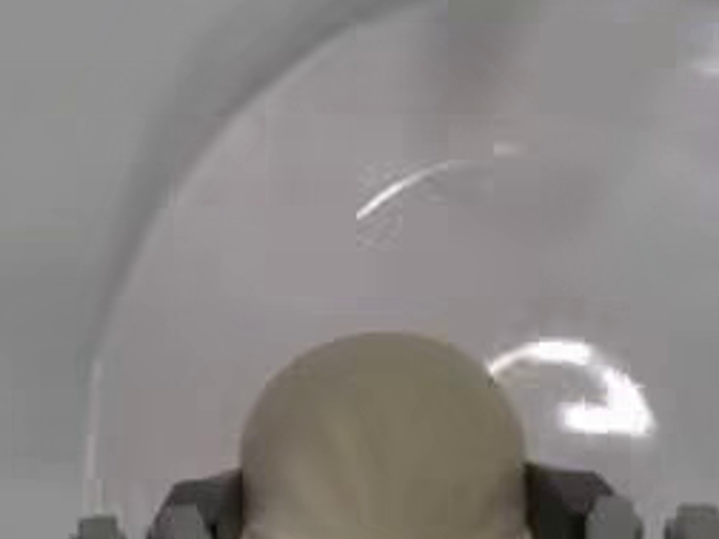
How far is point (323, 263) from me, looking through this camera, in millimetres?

about 319 millimetres

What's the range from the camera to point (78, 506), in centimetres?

about 32.7 centimetres

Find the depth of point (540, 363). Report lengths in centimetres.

about 32.2 centimetres

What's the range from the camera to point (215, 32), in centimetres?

about 32.7 centimetres

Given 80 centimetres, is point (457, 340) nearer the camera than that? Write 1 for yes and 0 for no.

1

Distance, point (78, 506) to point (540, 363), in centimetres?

about 16.8 centimetres

